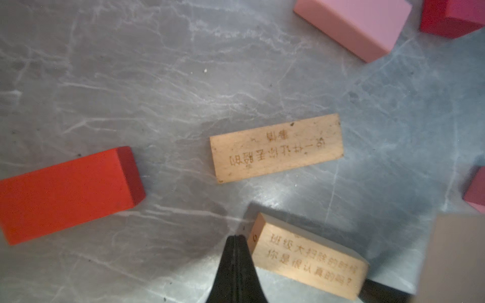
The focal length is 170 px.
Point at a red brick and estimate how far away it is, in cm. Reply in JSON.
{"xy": [66, 194], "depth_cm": 8.3}
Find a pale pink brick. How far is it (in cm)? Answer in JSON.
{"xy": [354, 26], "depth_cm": 9.5}
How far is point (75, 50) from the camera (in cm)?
9.2
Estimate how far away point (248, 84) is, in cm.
10.4
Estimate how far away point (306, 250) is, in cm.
10.3
